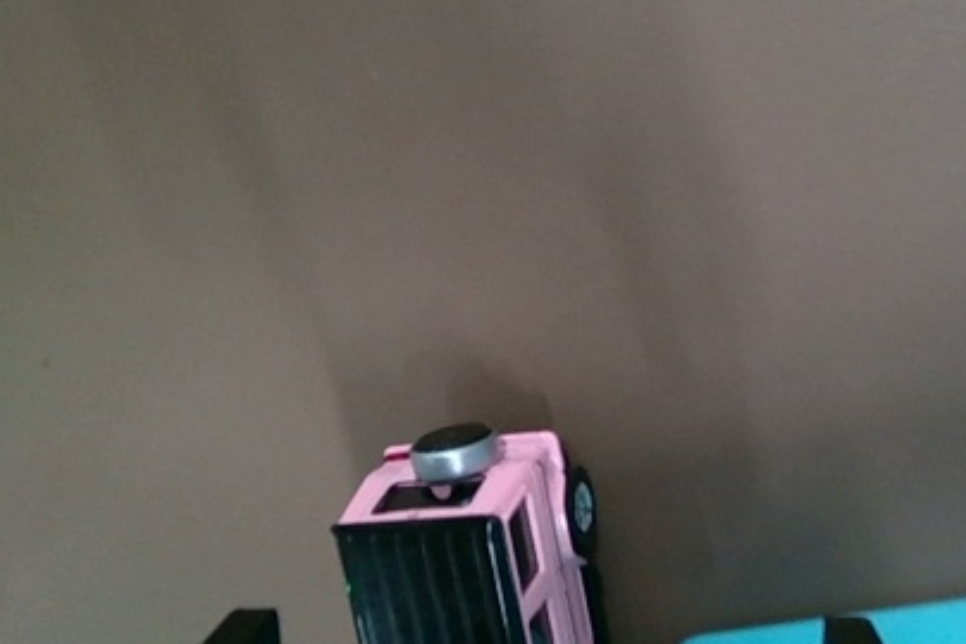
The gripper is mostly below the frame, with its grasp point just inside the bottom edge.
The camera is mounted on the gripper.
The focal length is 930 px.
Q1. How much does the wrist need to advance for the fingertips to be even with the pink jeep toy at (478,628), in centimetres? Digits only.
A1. 2.8

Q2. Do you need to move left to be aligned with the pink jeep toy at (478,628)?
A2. yes

